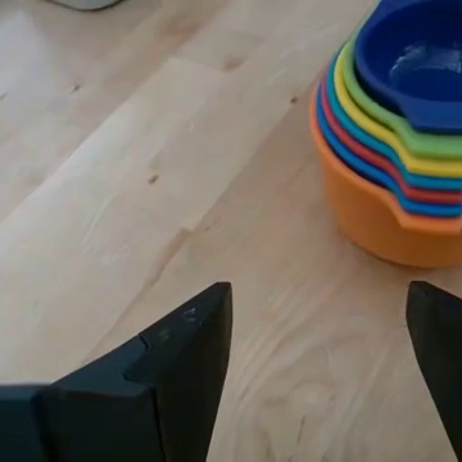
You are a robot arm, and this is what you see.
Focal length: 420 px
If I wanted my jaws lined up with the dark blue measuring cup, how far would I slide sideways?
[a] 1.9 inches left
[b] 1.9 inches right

b

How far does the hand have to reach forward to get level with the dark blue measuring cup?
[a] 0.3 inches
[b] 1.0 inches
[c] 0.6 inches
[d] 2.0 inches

d

